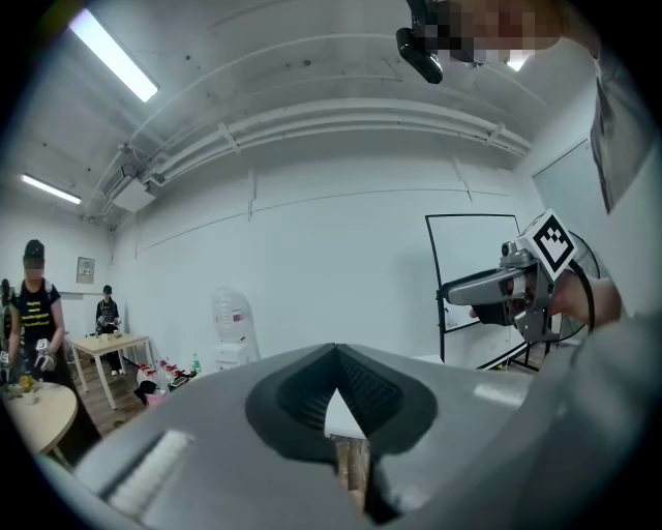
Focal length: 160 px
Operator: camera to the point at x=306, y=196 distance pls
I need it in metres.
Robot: 1.46 m.
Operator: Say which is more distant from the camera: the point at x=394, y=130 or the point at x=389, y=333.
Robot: The point at x=394, y=130.
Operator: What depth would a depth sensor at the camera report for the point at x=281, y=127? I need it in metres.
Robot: 1.10 m.
